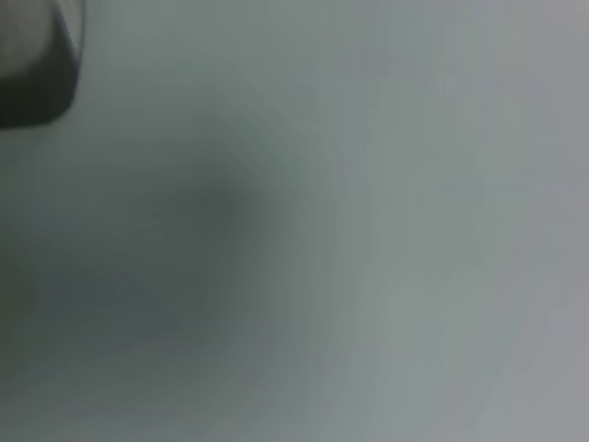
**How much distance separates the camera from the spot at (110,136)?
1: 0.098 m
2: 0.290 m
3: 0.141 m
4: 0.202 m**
4

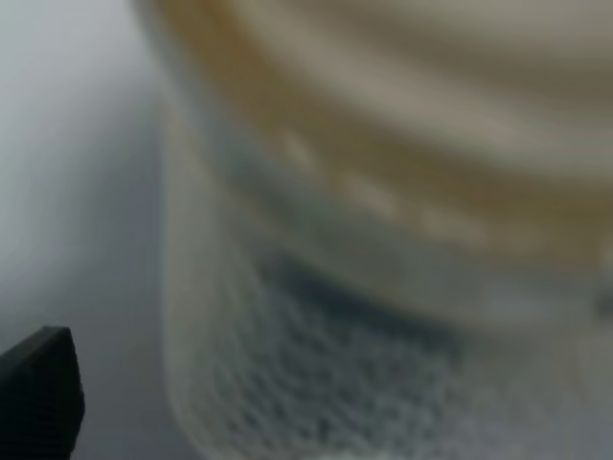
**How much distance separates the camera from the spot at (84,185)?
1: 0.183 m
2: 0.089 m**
1

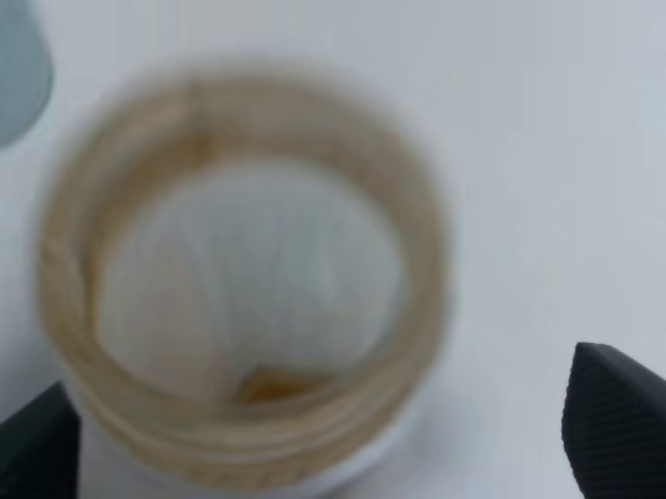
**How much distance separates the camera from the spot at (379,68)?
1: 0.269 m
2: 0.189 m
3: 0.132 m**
1

